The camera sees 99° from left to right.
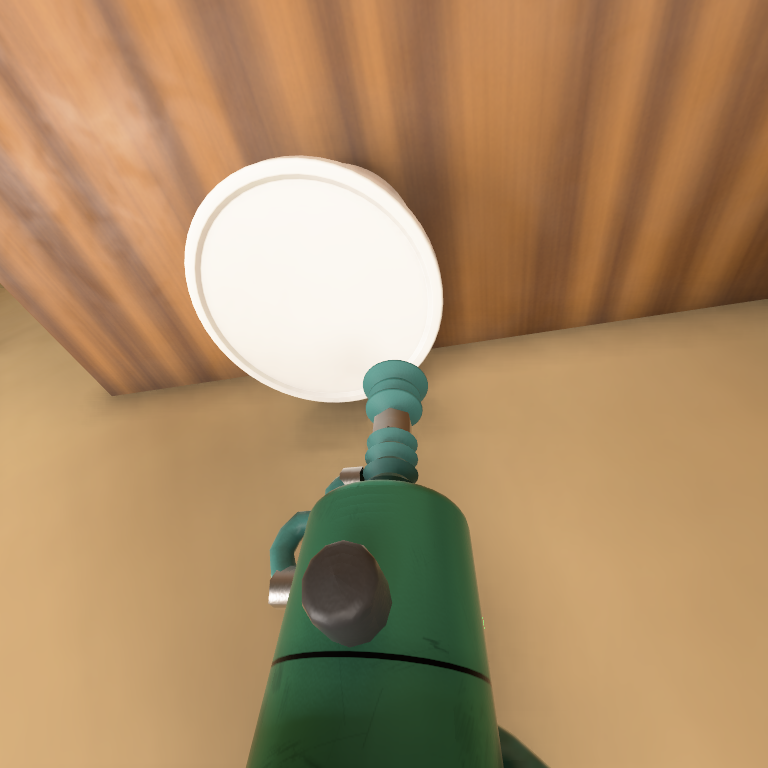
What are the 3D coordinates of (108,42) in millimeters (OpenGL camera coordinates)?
(-143, 177, -169)

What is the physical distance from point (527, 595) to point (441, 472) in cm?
6.7

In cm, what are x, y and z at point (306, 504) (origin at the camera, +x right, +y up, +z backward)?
(-4.4, -6.8, -18.5)

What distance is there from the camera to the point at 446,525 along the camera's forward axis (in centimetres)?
6.7

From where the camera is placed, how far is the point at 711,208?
199 mm

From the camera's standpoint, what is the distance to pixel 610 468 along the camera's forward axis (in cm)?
16.2

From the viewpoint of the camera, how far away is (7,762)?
0.410 ft

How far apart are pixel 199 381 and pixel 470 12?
12.77 inches

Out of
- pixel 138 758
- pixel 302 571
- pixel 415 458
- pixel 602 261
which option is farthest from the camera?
pixel 602 261

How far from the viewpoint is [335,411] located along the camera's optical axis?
0.241 meters

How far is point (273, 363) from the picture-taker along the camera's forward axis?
185mm

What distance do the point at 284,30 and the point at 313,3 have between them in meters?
0.018

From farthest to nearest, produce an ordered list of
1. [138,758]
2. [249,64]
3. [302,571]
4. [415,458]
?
[249,64] → [138,758] → [415,458] → [302,571]

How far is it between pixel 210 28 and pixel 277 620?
28.5 centimetres

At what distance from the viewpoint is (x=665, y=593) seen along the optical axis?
0.396 feet

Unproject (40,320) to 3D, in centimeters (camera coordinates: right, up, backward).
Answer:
(-29.8, 5.5, -28.3)

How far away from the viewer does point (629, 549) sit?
134mm

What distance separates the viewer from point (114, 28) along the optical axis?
166 millimetres

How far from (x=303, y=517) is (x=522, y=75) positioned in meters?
0.229

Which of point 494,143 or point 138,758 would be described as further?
point 494,143

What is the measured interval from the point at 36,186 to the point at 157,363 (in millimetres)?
144

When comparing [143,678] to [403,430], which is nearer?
[403,430]

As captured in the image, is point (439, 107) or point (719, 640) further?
point (439, 107)
